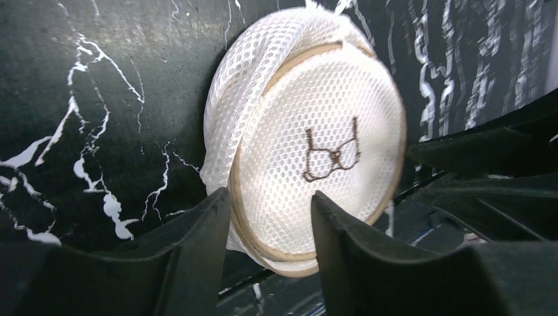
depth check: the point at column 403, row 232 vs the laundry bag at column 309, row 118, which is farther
the point at column 403, row 232
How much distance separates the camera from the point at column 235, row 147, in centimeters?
15.2 centimeters
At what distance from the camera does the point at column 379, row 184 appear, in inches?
9.6 inches
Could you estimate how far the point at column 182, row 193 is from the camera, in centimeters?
17.8 centimeters
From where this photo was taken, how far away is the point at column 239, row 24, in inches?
7.0 inches
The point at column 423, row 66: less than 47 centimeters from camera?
yep
